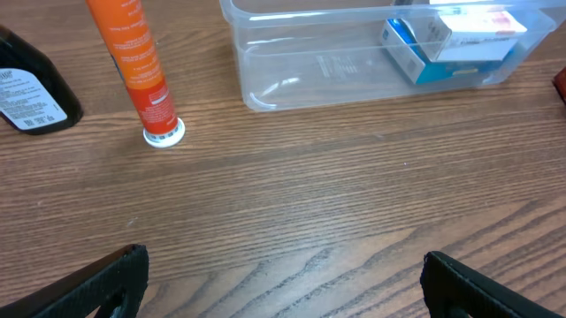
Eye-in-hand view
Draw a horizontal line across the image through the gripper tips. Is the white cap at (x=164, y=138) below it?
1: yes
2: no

2: no

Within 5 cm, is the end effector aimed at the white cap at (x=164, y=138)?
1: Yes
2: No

2: No

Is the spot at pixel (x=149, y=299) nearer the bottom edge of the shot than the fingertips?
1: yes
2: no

1: yes

